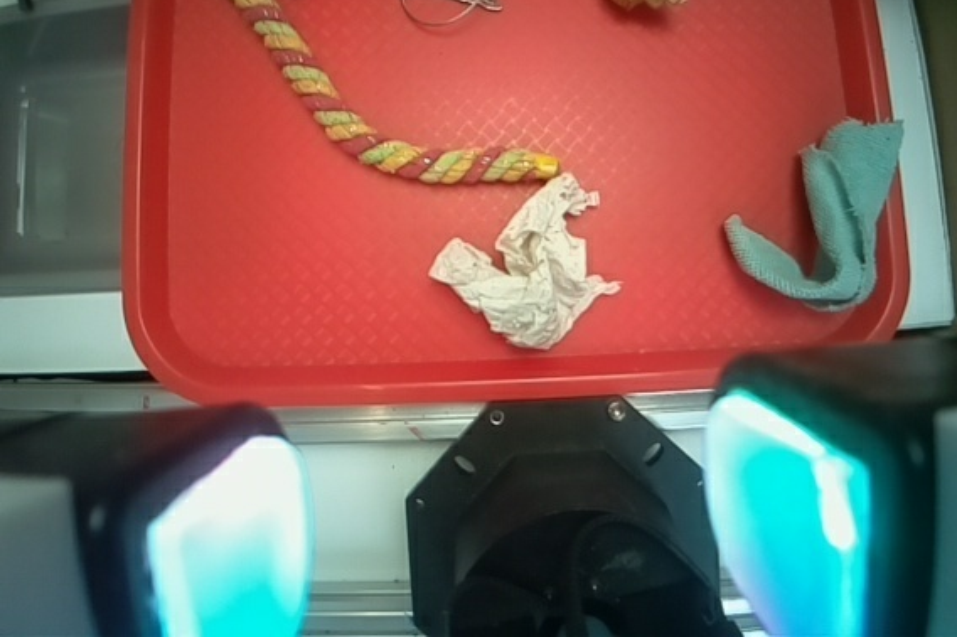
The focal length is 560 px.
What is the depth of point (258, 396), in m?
0.295
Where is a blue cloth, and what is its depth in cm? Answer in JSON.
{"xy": [826, 224], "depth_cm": 30.2}
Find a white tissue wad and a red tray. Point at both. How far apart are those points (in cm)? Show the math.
White tissue wad: pixel (531, 268), depth ~ 30.7 cm
Red tray: pixel (221, 332), depth ~ 31.3 cm
Difference across the image ~ 18.1 cm
Depth difference = 31.3 - 30.7 = 0.6 cm
Total distance = sqrt(difference across the image**2 + depth difference**2) = sqrt(18.1**2 + 0.6**2) = 18.1 cm
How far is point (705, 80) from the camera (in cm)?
32.9
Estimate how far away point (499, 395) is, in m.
0.296
